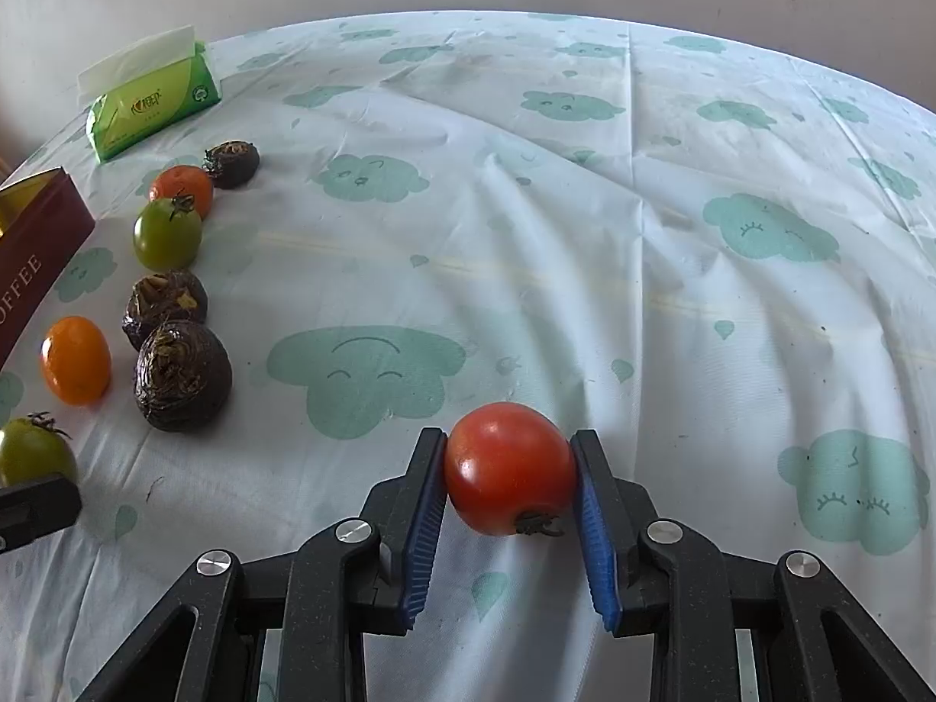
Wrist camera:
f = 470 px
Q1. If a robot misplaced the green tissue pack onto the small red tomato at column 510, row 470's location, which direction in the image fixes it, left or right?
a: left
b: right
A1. a

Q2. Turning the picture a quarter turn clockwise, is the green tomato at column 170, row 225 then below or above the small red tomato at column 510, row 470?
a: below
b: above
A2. b

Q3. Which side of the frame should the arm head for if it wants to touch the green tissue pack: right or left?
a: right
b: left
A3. b

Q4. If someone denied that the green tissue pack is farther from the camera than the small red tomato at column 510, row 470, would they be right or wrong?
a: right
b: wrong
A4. b

